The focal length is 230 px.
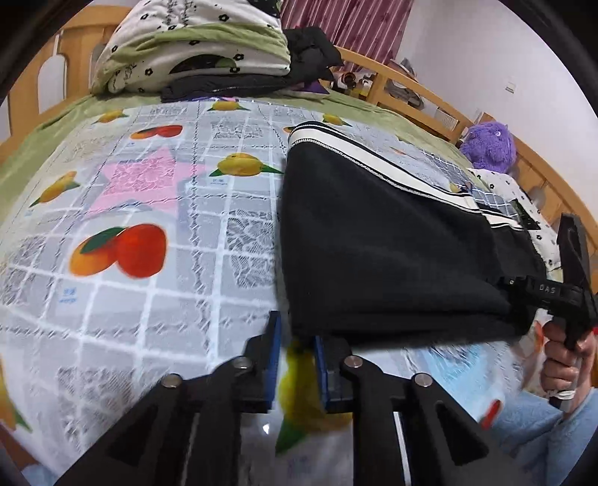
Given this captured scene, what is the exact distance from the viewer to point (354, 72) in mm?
1434

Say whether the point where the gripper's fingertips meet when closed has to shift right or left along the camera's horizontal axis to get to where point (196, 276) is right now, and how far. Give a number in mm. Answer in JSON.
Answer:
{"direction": "left", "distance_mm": 64}

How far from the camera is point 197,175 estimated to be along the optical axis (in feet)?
0.692

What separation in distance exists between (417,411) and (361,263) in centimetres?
9.5

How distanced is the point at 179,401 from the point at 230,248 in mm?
118

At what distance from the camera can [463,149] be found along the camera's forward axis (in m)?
1.050

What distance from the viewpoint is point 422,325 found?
4.98 inches

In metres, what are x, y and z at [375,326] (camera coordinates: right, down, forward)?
(0.044, 0.037, 0.118)

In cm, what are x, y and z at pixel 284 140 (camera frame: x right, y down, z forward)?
(-1.7, -17.9, 31.5)

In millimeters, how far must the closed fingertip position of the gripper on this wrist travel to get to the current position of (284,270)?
30

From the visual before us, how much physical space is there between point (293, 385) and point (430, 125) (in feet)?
4.920

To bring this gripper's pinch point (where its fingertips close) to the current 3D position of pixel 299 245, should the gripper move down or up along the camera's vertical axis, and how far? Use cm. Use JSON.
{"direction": "up", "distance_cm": 4.4}

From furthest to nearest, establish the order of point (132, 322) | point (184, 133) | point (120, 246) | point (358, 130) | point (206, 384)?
1. point (358, 130)
2. point (184, 133)
3. point (120, 246)
4. point (132, 322)
5. point (206, 384)

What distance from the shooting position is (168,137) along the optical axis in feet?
0.835

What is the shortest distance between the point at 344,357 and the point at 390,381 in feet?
0.070

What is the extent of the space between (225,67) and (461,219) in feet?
2.026

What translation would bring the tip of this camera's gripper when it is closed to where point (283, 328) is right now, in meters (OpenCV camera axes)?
(-0.007, 0.006, 0.002)

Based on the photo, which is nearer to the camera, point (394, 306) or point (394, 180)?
point (394, 306)

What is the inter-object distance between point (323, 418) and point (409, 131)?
3.584 feet

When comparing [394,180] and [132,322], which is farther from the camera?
[394,180]

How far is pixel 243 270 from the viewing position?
0.502ft

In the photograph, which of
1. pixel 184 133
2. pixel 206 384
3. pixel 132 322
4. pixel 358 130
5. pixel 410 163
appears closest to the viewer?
pixel 206 384

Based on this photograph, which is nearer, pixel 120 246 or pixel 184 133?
pixel 120 246

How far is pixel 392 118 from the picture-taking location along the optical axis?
0.836 metres

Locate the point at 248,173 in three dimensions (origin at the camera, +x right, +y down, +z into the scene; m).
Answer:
(-0.051, -0.094, 0.236)

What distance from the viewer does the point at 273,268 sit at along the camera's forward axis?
0.161 metres

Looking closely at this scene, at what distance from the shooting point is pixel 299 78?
536 mm
